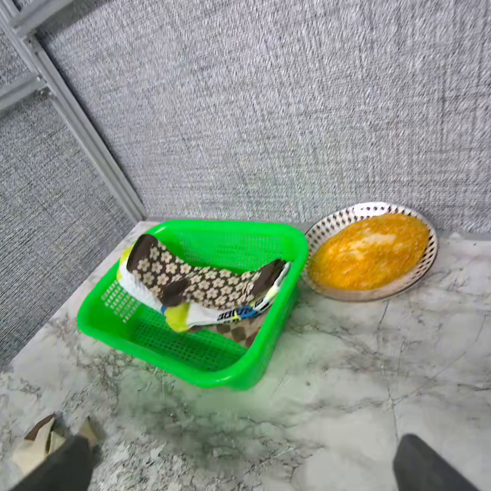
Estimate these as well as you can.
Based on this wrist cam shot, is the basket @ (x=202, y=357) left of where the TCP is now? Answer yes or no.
Yes.
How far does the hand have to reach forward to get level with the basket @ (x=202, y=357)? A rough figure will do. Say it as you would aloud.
Thirty-five centimetres.
